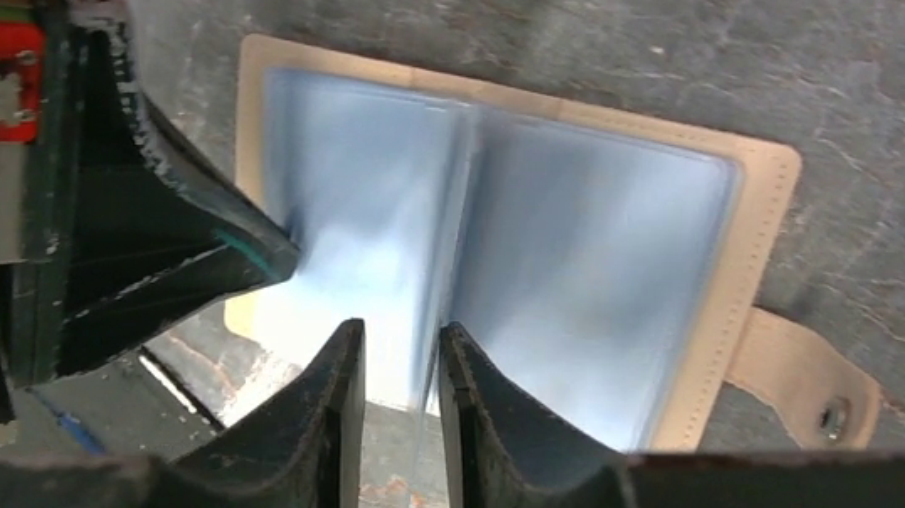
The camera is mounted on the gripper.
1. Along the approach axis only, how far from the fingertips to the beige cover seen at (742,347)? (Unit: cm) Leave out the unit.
0.7
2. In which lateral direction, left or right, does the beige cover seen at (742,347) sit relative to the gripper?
right
